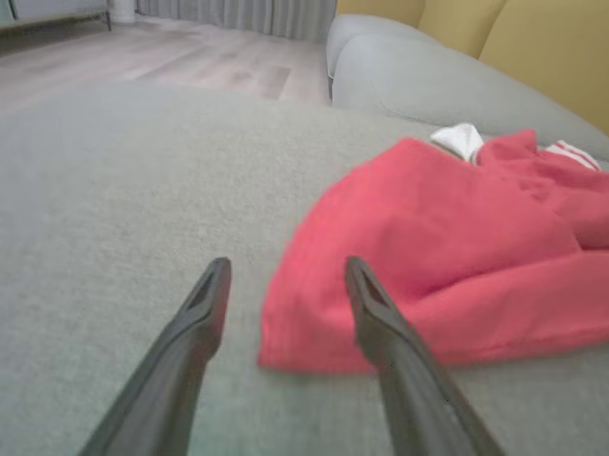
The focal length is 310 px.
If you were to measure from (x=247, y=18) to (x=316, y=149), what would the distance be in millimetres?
3550

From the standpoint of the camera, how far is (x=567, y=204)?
184mm

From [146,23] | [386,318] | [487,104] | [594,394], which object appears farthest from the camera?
[146,23]

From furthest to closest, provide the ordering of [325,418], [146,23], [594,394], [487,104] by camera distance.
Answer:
[146,23]
[487,104]
[594,394]
[325,418]

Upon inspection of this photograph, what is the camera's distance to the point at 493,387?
0.139 meters

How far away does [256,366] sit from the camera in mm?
128

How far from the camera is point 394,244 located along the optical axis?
0.503ft

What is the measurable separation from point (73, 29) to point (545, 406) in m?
3.113

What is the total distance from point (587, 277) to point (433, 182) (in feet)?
0.289

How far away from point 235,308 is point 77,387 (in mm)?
70

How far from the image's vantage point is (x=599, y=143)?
63.5 cm

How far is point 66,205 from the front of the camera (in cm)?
17.9

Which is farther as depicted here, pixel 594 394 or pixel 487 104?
pixel 487 104

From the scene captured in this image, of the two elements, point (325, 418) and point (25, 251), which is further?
point (25, 251)

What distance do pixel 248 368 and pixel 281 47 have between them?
3030 millimetres

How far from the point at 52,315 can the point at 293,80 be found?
6.595 feet

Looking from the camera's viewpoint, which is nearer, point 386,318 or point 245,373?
point 386,318

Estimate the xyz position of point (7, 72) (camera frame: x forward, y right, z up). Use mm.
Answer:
(1328, -1367, 725)

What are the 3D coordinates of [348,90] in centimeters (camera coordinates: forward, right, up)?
(93.1, 12.7, 40.2)

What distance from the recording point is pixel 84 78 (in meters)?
1.403

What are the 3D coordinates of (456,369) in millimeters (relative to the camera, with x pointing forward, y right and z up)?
(145, 71, -66)

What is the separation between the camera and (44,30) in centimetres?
201.2

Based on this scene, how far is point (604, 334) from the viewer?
0.158 metres
